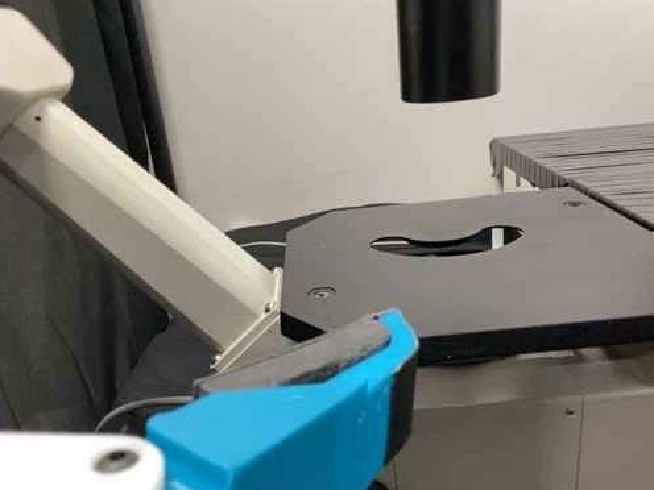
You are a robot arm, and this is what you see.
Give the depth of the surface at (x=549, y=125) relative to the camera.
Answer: It's 102.9 centimetres away.
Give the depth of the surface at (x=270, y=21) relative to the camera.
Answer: It's 98.2 centimetres away.
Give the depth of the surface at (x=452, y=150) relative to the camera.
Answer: It's 104.1 centimetres away.
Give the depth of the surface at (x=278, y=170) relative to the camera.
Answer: It's 105.7 centimetres away.
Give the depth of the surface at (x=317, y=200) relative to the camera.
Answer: It's 107.4 centimetres away.
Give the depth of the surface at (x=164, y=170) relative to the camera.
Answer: It's 105.1 centimetres away.
